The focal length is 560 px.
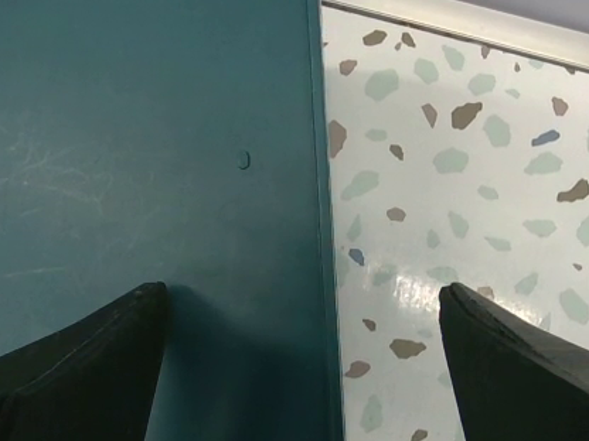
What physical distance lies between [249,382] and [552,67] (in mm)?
258

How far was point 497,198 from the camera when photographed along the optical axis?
0.305 m

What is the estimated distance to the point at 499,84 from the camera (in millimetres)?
310

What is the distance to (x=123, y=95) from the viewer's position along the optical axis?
0.522ft

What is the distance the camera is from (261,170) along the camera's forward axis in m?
0.154

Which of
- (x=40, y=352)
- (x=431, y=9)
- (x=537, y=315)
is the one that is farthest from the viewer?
(x=431, y=9)

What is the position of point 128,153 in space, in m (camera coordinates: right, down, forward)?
(-0.047, -0.019, 0.158)

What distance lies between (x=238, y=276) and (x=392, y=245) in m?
0.170

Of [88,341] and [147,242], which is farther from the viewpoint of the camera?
[147,242]

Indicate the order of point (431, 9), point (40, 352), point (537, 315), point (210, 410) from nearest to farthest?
1. point (40, 352)
2. point (210, 410)
3. point (537, 315)
4. point (431, 9)

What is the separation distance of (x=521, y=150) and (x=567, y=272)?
71mm

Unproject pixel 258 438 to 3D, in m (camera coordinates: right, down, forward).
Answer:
(-0.010, 0.059, 0.149)

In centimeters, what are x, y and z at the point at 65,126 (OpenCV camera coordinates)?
(-6.5, -2.7, 16.0)

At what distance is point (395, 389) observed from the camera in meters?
0.301

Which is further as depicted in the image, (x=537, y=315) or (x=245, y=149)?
(x=537, y=315)

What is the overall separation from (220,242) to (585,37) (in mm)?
277

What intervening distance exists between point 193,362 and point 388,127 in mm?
202

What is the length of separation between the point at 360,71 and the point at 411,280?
0.399ft

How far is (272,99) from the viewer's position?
155 mm

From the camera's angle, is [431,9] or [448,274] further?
[431,9]

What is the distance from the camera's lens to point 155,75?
0.521 feet

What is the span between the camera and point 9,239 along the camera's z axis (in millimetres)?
159

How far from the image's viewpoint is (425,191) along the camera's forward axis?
0.309 metres
